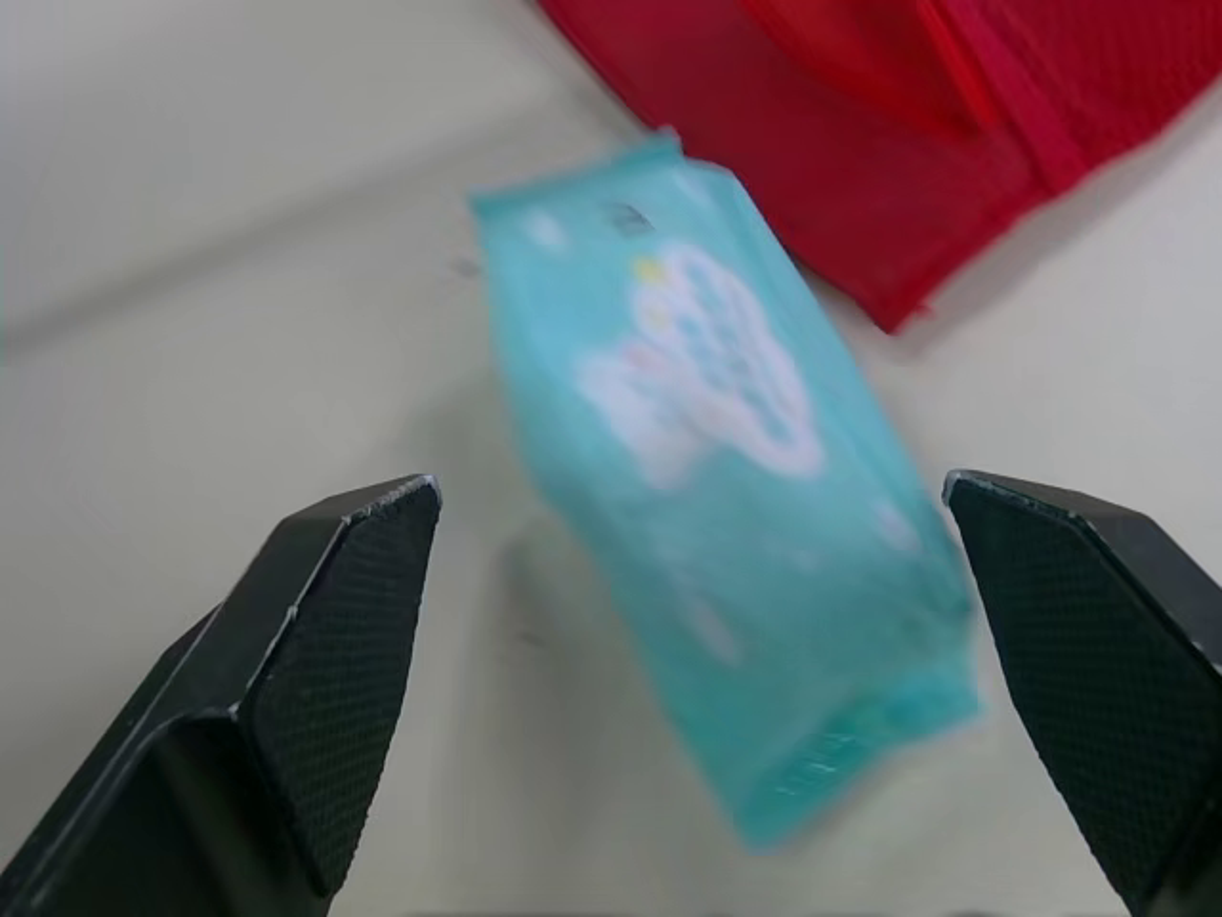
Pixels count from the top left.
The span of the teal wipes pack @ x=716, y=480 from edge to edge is 0.047 metres.
